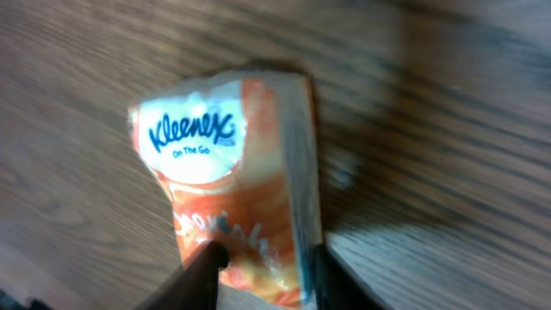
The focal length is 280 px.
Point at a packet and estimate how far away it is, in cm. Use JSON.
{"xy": [222, 129], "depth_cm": 6.8}
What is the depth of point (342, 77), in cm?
8.0
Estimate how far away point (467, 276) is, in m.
0.089
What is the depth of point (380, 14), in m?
0.070
